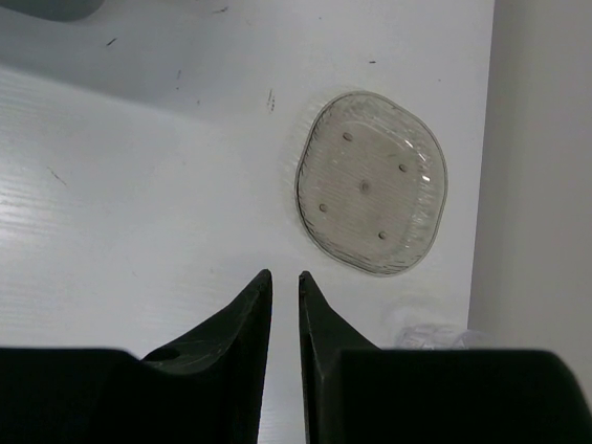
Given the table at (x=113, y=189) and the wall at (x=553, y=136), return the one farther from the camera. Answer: The wall, it's more distant.
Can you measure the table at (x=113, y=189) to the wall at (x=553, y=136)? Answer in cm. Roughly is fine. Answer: Somewhere around 38 cm.
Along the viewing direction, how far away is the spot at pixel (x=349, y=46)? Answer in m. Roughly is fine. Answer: 0.35 m, roughly.
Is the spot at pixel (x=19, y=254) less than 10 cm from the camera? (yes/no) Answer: No.
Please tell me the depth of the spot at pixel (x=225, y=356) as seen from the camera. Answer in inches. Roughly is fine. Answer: Looks like 3 in.
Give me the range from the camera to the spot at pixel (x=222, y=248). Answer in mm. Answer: 300 mm, roughly.
